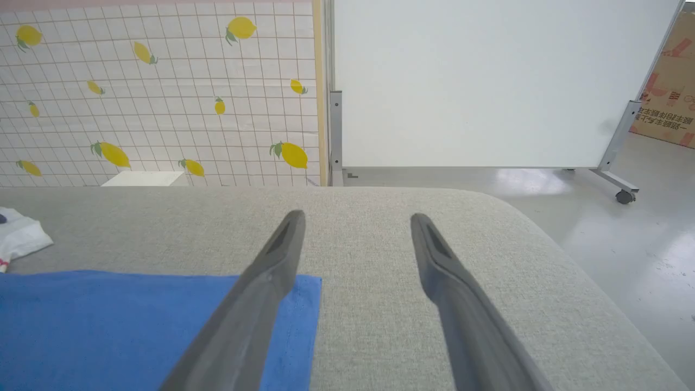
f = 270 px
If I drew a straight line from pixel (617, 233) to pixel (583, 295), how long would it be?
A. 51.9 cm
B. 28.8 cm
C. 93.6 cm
C
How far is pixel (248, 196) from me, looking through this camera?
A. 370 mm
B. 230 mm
A
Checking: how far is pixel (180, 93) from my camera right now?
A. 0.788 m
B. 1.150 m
A
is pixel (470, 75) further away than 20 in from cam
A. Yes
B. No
A
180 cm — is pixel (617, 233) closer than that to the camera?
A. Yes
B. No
A
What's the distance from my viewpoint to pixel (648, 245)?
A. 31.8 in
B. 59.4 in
A
